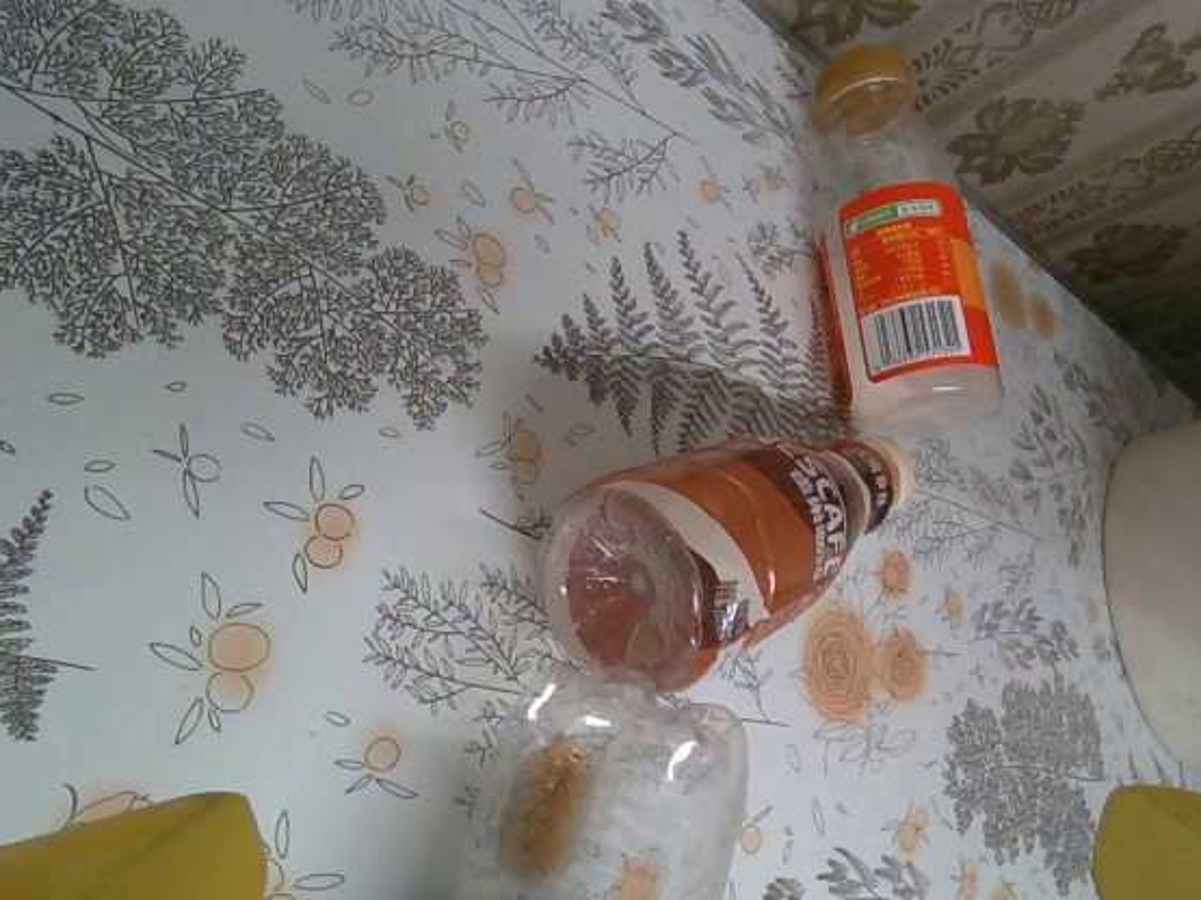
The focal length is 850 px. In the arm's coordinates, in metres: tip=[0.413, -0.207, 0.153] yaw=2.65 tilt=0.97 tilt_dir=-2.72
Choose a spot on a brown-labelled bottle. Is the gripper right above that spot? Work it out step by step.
Brown-labelled bottle: pixel (682, 557)
Spot straight below the gripper: (287, 789)
Offset right in the image ≈ 0.063 m
Offset up in the image ≈ 0.051 m
Image right, in the arm's axes = (cos(yaw), sin(yaw)) = (cos(2.65), sin(2.65)) = (-0.882, 0.472)
Image up, in the arm's axes = (-sin(yaw), cos(yaw)) = (-0.472, -0.882)
Move = offset right * image right + offset up * image up = 0.063 * (-0.882, 0.472) + 0.051 * (-0.472, -0.882) = (-0.080, -0.015) m
New position = tip + move = (0.413, -0.207) + (-0.080, -0.015) = (0.333, -0.222) m
Length of the move = sqrt((-0.080)^2 + (-0.015)^2) = 0.081 m
Lined up (within 0.02 m)? 0.081 >= 0.02, so no
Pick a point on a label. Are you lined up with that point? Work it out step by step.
Label: pixel (907, 243)
Spot straight below the gripper: (287, 789)
Offset right in the image ≈ 0.186 m
Offset up in the image ≈ 0.189 m
Image right, in the arm's axes = (cos(yaw), sin(yaw)) = (cos(2.65), sin(2.65)) = (-0.882, 0.472)
Image up, in the arm's axes = (-sin(yaw), cos(yaw)) = (-0.472, -0.882)
Move = offset right * image right + offset up * image up = 0.186 * (-0.882, 0.472) + 0.189 * (-0.472, -0.882) = (-0.253, -0.079) m
New position = tip + move = (0.413, -0.207) + (-0.253, -0.079) = (0.160, -0.286) m
Length of the move = sqrt((-0.253)^2 + (-0.079)^2) = 0.265 m
Lined up (within 0.02 m)? 0.265 >= 0.02, so no
